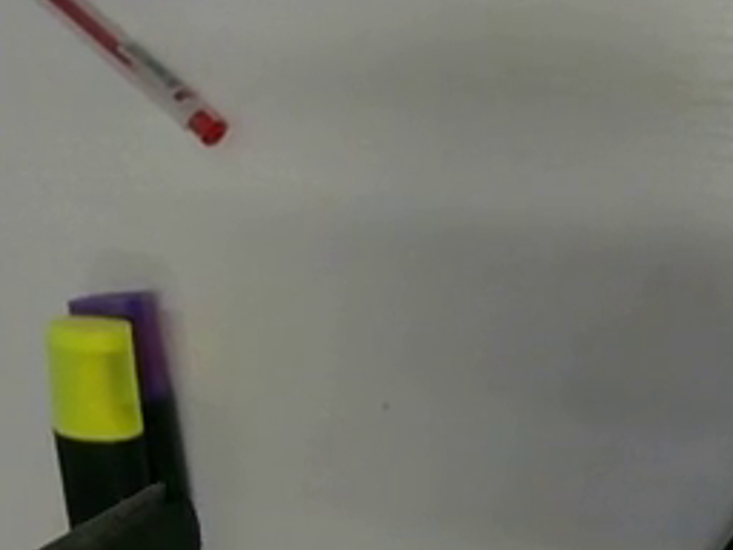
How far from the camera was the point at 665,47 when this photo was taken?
0.921 ft

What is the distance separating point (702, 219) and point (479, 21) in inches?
3.10

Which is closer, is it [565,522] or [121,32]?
[565,522]

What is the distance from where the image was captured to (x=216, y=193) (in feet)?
1.121

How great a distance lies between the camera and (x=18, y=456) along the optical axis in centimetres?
38.7

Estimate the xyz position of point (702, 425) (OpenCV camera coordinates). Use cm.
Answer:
(8.9, 4.0, 28.9)

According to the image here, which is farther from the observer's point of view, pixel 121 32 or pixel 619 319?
pixel 121 32

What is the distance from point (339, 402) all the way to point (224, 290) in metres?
0.048

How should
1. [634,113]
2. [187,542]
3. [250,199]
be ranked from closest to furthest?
[187,542], [634,113], [250,199]

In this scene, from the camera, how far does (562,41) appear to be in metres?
0.292

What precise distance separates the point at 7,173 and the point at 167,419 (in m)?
0.092

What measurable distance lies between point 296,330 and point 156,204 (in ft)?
0.188

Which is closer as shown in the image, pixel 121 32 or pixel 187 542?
pixel 187 542

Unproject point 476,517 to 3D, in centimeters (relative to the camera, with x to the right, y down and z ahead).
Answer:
(3.2, 7.0, 32.1)

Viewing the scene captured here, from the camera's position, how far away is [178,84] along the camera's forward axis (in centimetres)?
34.1

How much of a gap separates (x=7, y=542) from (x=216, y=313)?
4.66 inches

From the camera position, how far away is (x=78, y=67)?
0.356 metres

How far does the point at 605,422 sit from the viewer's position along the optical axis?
30.1 centimetres

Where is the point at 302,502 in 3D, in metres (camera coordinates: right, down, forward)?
(-0.019, 0.069, 0.345)

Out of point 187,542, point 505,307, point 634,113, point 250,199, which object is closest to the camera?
point 187,542

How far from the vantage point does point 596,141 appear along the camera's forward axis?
0.957 feet

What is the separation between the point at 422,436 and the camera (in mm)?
325
